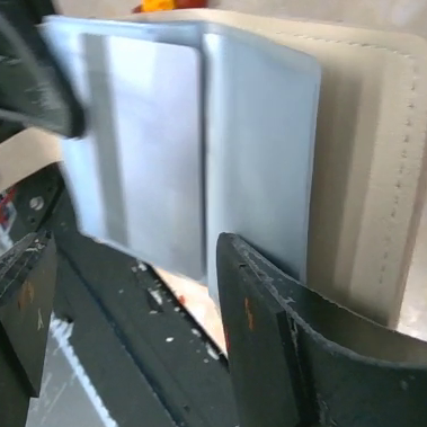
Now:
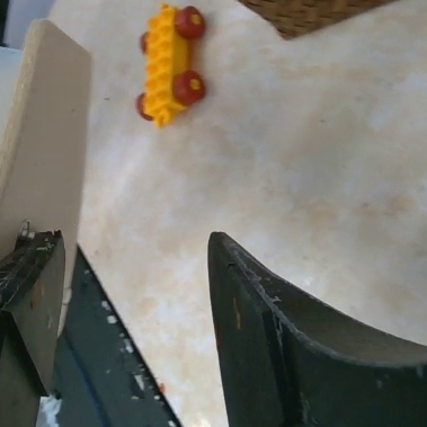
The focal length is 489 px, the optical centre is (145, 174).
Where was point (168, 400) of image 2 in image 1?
[189, 310]
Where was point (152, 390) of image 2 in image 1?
[171, 303]
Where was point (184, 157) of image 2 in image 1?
hidden
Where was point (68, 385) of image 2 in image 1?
[78, 309]
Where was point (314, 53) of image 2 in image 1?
out of view
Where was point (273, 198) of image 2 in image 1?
hidden
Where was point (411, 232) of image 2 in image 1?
out of view
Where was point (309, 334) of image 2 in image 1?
on the gripper
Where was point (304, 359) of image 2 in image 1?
on the gripper
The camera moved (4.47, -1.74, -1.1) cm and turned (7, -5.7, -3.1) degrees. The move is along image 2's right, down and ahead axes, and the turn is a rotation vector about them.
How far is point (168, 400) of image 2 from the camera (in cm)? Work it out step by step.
Same point in image 1: (189, 310)
Lens distortion: small
Without the rotation = (189, 310) rotated by (-7, 5.7, 3.1) degrees = (232, 383)
Disparity in x = 232 - 168 = 64 px
Pixels from centre = 232 - 145 = 87 px
Depth = (focal length · move right - pixels from centre · move ahead) / disparity = (489 · 4.47 - 87 · (-1.1)) / 64 = (2185.83 - (-95.7)) / 64 = 2281.53 / 64 = 35.6 cm
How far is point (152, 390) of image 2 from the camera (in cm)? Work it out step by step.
Same point in image 1: (171, 303)
Lens distortion: small
Without the rotation = (171, 303) rotated by (-7, 5.7, 3.1) degrees = (213, 374)
Disparity in x = 213 - 152 = 61 px
Pixels from centre = 213 - 145 = 68 px
Depth = (focal length · move right - pixels from centre · move ahead) / disparity = (489 · 4.47 - 68 · (-1.1)) / 61 = (2185.83 - (-74.8)) / 61 = 2260.63 / 61 = 37.1 cm
